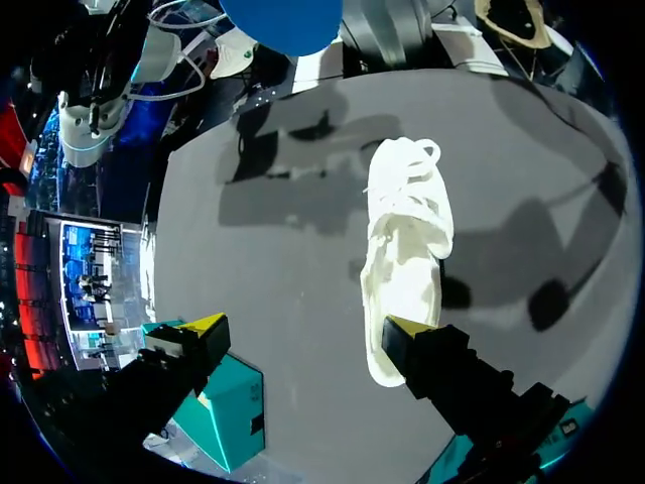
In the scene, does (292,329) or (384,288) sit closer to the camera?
(384,288)

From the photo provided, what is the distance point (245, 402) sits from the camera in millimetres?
319

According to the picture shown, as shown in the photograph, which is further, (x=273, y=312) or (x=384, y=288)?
(x=273, y=312)

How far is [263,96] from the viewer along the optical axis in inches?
63.89

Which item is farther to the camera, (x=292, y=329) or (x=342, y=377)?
(x=292, y=329)

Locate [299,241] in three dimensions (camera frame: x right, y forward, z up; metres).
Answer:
(-0.026, 0.353, 0.000)

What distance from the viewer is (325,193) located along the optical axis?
1.108 feet

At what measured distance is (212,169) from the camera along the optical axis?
0.505m

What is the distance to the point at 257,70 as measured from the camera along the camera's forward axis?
5.594 ft

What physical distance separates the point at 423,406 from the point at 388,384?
17.7 cm

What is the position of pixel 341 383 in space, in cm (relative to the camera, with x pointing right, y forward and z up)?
(4.2, 29.4, -23.5)

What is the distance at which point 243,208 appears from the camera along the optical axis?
427 mm

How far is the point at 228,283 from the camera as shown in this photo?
17.02 inches

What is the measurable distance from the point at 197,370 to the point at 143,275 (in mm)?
3870

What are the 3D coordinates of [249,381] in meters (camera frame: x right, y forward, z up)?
(-0.130, 0.338, -0.275)

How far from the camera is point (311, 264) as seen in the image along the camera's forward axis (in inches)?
13.35

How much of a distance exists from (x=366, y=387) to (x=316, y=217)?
0.950 feet

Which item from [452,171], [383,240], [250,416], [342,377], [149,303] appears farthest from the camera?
[149,303]

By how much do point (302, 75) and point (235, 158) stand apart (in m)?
0.553

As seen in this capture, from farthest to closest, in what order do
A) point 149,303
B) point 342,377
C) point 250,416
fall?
point 149,303, point 250,416, point 342,377

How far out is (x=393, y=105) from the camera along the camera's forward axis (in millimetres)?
290

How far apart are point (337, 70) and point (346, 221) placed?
680 millimetres

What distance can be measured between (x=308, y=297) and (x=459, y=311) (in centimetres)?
23.0
